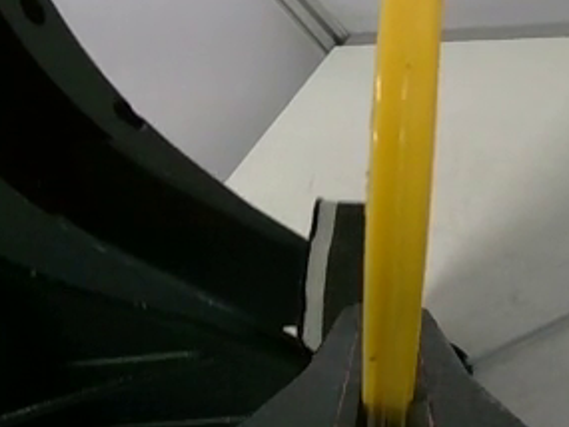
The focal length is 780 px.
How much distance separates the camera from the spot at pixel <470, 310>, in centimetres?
roughly 47.3cm
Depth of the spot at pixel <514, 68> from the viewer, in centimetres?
roughly 61.7cm
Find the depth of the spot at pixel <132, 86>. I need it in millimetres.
roughly 879mm
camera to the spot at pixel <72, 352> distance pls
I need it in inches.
roughly 7.2in
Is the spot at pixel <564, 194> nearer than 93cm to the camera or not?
yes
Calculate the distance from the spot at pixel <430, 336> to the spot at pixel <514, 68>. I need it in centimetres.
roughly 53.9cm
